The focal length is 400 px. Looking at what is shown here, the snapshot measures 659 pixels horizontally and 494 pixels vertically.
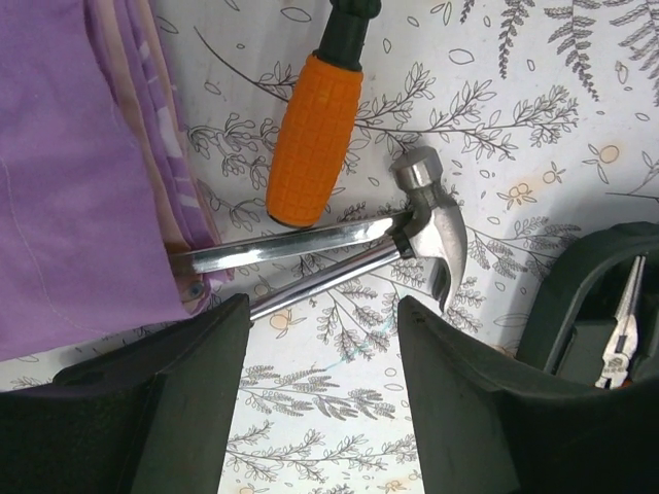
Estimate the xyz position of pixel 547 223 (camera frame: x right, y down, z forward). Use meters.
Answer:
(0.103, -0.014, 0.190)

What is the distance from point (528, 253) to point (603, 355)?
0.207 ft

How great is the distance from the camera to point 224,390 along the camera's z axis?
11.6 centimetres

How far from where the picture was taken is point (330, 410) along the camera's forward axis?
0.756 ft

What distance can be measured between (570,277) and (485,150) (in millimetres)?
67

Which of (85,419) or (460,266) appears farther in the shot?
(460,266)

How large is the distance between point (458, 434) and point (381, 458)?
0.627 ft

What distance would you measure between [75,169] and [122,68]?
1.56 inches

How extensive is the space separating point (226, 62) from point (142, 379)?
12.7 centimetres

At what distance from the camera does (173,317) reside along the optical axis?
0.155 m

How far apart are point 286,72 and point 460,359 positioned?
0.126 metres

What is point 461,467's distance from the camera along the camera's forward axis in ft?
0.266

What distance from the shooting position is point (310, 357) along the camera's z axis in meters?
0.214

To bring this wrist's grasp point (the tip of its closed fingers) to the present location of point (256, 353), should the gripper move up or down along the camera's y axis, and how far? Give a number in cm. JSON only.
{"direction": "down", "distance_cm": 3.5}

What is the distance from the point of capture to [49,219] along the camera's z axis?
14.4cm

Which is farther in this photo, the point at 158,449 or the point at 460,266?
the point at 460,266

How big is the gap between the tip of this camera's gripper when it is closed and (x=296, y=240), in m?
0.036

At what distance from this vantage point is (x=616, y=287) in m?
0.186

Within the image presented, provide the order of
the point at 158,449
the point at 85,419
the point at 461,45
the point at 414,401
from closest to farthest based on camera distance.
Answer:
the point at 85,419
the point at 158,449
the point at 414,401
the point at 461,45

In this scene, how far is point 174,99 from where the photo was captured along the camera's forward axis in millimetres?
152

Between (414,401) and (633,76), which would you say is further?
(633,76)

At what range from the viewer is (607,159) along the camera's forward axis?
179 millimetres

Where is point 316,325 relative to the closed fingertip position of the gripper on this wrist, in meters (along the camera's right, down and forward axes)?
(-0.004, 0.019, 0.057)

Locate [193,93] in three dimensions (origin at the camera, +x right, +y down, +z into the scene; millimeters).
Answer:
(-55, -63, 158)

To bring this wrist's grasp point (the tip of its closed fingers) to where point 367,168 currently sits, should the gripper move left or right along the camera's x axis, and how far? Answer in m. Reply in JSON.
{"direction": "right", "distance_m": 0.019}

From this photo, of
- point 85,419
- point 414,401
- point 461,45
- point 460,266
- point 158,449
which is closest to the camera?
point 85,419

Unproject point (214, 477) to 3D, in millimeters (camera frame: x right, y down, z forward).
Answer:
(-32, 61, 107)
